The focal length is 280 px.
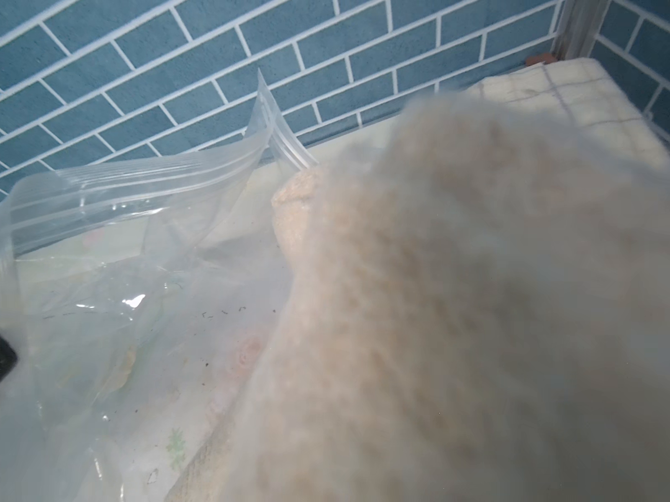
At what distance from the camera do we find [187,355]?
28.4cm

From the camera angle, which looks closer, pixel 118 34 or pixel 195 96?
pixel 118 34

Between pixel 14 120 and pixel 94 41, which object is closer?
pixel 94 41

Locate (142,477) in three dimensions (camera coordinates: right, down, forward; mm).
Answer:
(-179, 196, 241)

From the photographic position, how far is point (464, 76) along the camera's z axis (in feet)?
1.446

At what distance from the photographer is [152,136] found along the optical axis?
0.451 meters

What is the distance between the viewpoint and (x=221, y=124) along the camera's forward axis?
45.7 cm

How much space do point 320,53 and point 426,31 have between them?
0.141 metres

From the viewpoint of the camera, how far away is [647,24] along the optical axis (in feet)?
1.173

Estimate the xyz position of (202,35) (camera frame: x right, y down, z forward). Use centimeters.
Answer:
(-17.4, -26.0, 36.2)

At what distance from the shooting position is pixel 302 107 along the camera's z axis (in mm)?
453

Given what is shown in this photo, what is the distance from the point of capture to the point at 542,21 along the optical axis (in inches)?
16.56

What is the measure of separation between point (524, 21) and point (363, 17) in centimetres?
22.6

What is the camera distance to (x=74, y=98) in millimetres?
391

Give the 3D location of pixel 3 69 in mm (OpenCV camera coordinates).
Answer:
(-445, -227, 352)

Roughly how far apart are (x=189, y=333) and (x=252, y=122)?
0.319m

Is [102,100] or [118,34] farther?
[102,100]

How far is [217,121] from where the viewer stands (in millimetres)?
451

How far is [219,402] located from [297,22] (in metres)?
0.424

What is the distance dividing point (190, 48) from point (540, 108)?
422 millimetres

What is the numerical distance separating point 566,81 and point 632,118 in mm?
77
